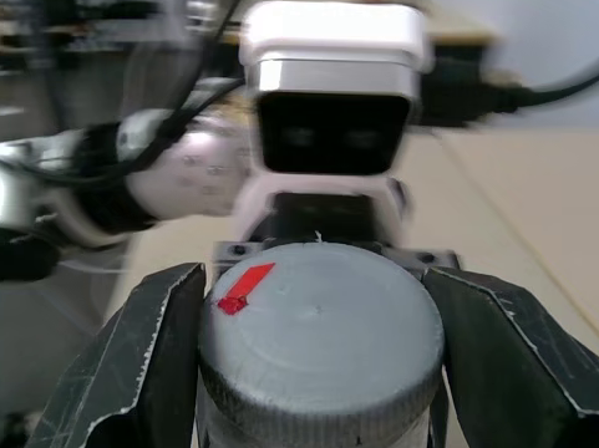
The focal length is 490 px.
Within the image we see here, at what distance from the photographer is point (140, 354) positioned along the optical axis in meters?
0.065

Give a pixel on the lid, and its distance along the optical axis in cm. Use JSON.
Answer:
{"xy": [319, 340], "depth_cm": 8.7}

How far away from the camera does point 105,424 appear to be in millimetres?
57

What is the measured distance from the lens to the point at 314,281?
0.100 meters

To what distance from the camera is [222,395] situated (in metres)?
0.082

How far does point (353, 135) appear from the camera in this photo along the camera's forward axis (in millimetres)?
141

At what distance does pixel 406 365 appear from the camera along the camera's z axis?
0.083 metres

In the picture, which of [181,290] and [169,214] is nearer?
[181,290]

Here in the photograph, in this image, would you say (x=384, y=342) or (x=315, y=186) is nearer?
(x=384, y=342)

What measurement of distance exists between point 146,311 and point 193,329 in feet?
0.057

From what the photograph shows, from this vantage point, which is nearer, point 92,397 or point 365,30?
point 92,397

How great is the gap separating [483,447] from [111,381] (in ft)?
0.192

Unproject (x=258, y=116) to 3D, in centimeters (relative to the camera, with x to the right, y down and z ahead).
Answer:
(-1.1, -2.9, 13.7)

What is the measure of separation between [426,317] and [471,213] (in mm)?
472

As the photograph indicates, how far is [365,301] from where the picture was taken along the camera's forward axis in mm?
96

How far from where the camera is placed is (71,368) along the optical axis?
0.063 m

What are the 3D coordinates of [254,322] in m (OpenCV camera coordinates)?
(-0.008, 0.018, 0.090)

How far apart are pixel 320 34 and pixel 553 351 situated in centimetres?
9.1
